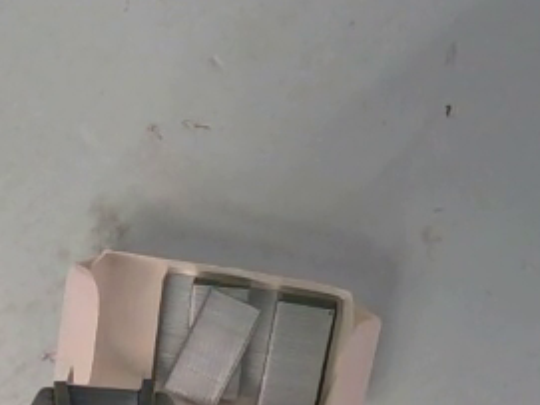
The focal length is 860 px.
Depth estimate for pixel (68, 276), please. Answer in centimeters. About 18.0 cm from the camera.
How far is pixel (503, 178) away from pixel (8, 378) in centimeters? Looks like 12.0 cm.
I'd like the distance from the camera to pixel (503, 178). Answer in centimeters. 19.1 cm from the camera.
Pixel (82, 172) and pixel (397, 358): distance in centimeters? Just about 8.2 cm.
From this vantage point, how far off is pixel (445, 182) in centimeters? 19.1 cm from the camera.
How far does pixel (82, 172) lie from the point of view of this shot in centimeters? The depth is 19.1 cm.
